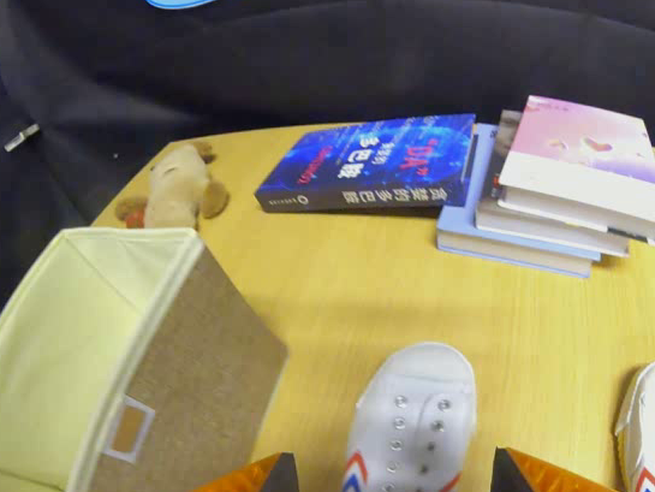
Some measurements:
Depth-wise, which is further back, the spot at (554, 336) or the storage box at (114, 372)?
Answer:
the spot at (554, 336)
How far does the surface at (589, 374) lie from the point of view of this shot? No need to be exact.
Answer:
Roughly 0.26m from the viewpoint.
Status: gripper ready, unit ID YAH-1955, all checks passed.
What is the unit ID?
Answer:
The unit ID is YAH-1955.
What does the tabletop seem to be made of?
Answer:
Light wood or wood laminate
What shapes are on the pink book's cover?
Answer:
Hearts
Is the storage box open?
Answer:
Yes, the storage box is open at the top.
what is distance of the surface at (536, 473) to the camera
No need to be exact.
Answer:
Close to 0.10m.
